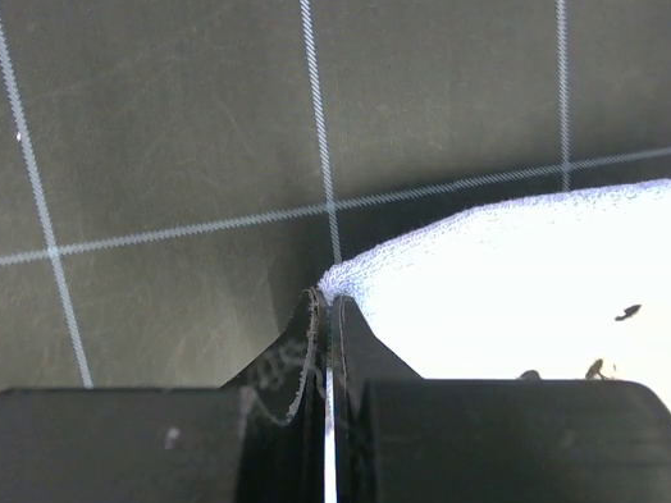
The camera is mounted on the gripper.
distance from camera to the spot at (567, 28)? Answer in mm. 211 mm, roughly.
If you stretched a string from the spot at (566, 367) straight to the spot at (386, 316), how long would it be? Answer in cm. That's roughly 12.4 cm.
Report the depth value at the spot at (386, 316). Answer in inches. Estimated at 6.2 in.
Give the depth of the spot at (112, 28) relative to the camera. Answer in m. Approximately 0.173 m.
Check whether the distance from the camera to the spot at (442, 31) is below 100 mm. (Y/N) N
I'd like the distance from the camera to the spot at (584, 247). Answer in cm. 17.5 cm.
